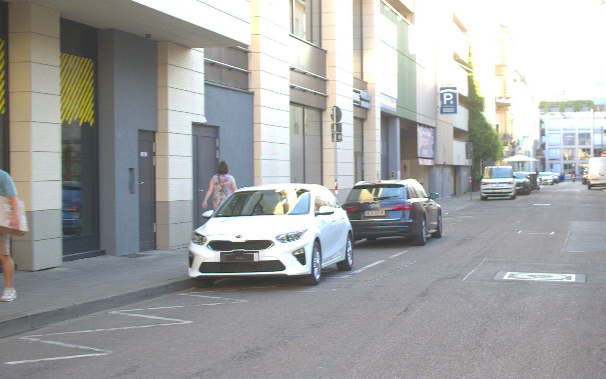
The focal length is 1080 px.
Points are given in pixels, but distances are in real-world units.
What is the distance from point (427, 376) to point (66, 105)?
9.55 meters

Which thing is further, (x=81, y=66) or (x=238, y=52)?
(x=238, y=52)

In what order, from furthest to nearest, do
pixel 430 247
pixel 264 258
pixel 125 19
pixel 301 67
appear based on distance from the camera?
pixel 301 67 → pixel 430 247 → pixel 125 19 → pixel 264 258

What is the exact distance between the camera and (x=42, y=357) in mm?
9297

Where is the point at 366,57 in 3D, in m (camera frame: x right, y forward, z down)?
(2.47, 40.62, -4.77)

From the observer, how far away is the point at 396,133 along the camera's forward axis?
155 feet

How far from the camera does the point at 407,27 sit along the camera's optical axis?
47.2 metres

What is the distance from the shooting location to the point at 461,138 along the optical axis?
65350mm

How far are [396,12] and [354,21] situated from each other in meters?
9.77

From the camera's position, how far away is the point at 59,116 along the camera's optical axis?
52.7ft

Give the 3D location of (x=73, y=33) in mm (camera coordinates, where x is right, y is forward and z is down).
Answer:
(-3682, 17505, -2451)

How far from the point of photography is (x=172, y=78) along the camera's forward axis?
66.4 ft

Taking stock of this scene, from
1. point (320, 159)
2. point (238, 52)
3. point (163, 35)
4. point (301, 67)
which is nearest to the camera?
point (163, 35)

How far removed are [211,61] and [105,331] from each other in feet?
39.2

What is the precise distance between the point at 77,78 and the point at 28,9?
2.20m

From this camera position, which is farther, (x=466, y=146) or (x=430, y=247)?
(x=466, y=146)

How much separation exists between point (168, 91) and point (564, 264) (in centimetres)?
785

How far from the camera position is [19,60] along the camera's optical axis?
614 inches

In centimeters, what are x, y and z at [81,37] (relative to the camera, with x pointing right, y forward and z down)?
(-357, 1758, -240)

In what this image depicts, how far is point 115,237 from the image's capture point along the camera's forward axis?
60.8 ft

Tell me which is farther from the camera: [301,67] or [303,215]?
[301,67]

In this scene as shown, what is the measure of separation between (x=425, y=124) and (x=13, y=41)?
1656 inches

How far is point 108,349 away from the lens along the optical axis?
968 cm
